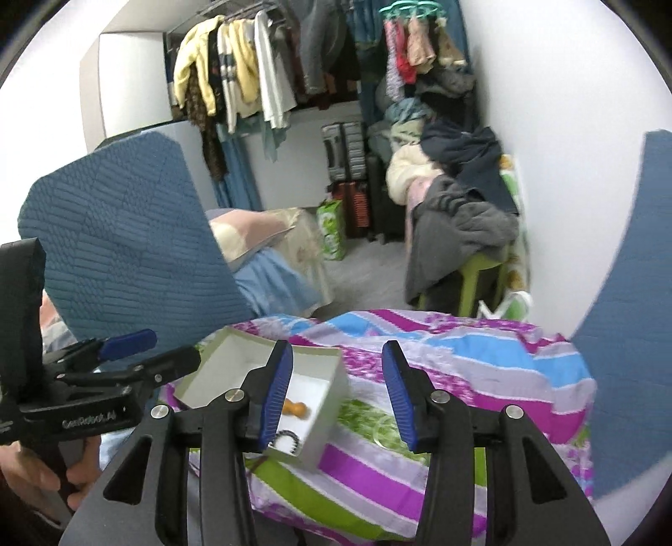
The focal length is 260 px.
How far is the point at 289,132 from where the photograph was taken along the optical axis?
2.052m

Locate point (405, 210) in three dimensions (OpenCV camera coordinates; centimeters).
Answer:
(44.8, -43.1, 152.8)

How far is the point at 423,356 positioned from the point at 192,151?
2588 millimetres

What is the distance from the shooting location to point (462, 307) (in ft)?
2.647

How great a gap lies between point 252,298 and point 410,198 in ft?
2.921

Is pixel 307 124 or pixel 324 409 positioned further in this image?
pixel 307 124

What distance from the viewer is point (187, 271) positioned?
0.426 meters

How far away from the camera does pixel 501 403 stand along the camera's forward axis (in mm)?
339

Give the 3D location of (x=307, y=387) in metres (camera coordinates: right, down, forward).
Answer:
(-0.049, 0.200, 0.448)

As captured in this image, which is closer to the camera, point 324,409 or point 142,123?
point 324,409

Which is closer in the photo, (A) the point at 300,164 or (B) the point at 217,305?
(B) the point at 217,305

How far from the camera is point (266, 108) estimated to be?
3.553ft

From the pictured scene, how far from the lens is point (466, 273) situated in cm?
73.7

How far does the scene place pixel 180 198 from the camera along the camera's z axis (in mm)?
402

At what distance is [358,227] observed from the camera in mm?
1825

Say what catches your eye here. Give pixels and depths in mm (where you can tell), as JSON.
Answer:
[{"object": "hair tie", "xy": [288, 443]}, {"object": "pendant", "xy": [297, 408], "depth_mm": 397}]

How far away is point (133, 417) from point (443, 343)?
19.70 inches

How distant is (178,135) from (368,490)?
2679 millimetres
